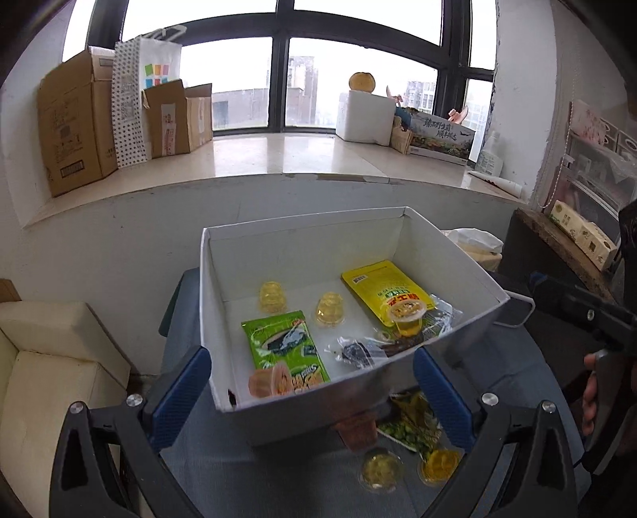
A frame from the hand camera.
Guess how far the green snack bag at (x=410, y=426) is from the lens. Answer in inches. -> 7.4 inches
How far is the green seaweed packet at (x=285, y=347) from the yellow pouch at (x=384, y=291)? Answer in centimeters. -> 14.9 centimeters
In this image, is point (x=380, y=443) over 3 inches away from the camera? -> yes
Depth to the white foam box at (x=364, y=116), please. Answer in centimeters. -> 64.8 centimeters
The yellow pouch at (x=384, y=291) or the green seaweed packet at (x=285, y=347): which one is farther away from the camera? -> the yellow pouch
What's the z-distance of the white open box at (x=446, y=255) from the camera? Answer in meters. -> 0.285 meters
